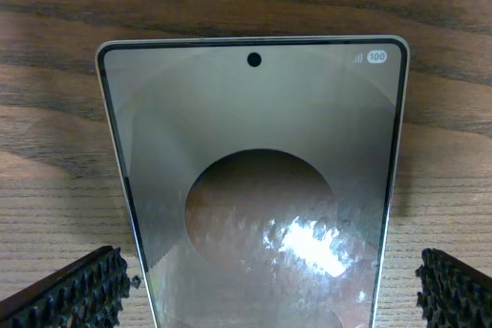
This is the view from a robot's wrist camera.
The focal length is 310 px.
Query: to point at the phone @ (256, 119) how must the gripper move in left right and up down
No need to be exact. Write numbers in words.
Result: one centimetre left and four centimetres up
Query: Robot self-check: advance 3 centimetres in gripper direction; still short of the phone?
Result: no
